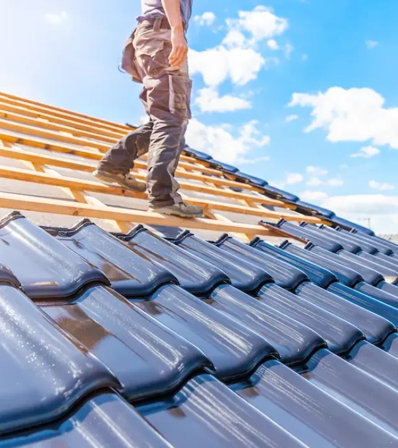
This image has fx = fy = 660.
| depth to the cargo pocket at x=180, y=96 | 2.99 meters |
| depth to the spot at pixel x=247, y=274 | 2.42 meters |
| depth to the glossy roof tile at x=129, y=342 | 1.80 meters |
